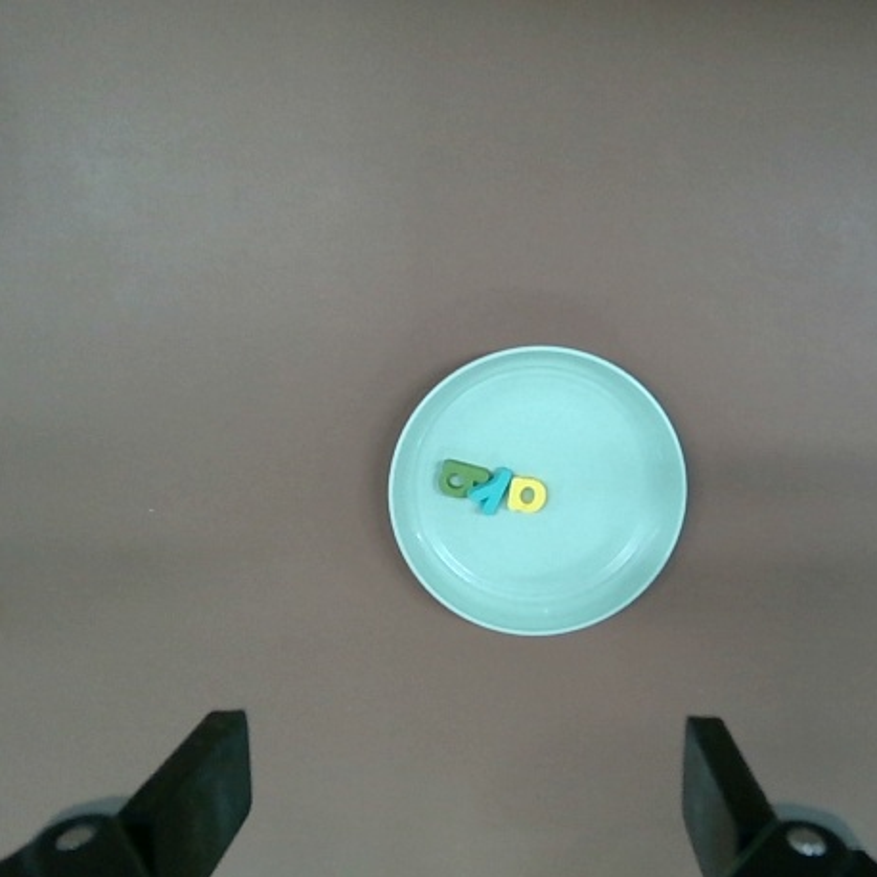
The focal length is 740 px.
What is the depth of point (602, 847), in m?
0.576
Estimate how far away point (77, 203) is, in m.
0.469
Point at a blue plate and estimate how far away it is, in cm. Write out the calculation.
Position in the image: (558, 416)
Endpoints: (389, 491), (686, 491)
Size in the image = 686 - 389 = 297 px
Real size ≈ 19.8 cm
Distance from the camera = focal length × real size / size in the image = 740 × 19.8 / 297 = 49.3 cm
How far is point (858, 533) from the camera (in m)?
0.533
